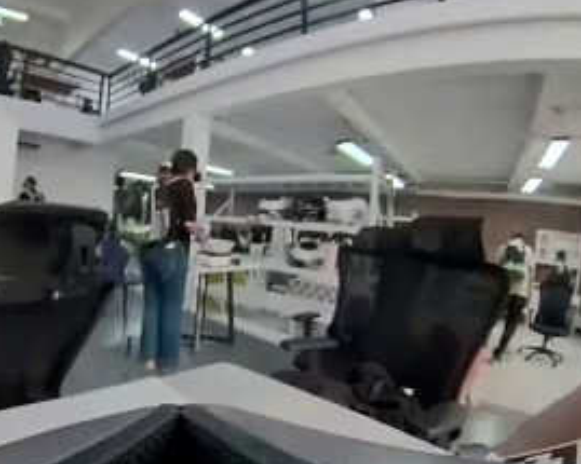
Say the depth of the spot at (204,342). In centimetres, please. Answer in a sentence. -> Along the camera's viewing axis, the spot at (204,342) is 267.8 cm out.
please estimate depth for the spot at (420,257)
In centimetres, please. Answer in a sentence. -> From the lens, the spot at (420,257) is about 130.5 cm away.
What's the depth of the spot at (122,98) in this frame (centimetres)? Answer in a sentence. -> Measured from the camera, the spot at (122,98) is 433.6 cm away.
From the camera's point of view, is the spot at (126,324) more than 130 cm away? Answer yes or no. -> Yes
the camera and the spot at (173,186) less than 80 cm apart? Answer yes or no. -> No
